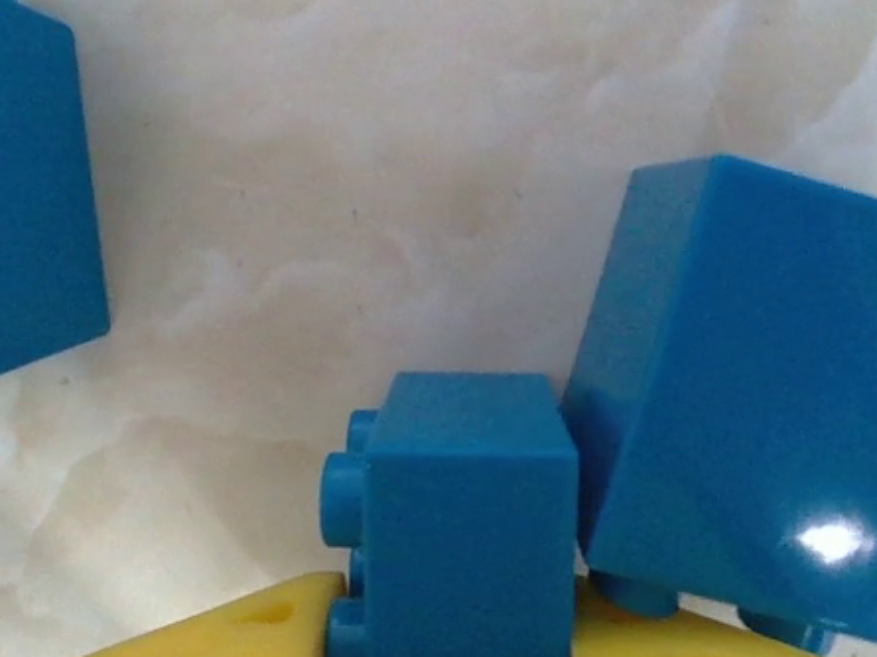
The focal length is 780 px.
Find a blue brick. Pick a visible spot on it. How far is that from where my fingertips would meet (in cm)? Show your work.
Where the fingertips would meet: pixel (443, 613), depth: about 9.3 cm
Blue brick: pixel (803, 352), depth: about 6.7 cm
Forward = object depth - fingertip depth = 6.7 - 9.3 = -2.6 cm
Right of the fingertips: about 3.1 cm
Down from the fingertips: about -3.3 cm
Distance = sqrt(forward^2 + right^2 + down^2) = sqrt((-2.6)^2 + 3.1^2 + (-3.3)^2) = 5.2 cm
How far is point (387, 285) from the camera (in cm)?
9.8
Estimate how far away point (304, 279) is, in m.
0.10
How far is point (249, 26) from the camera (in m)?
0.09
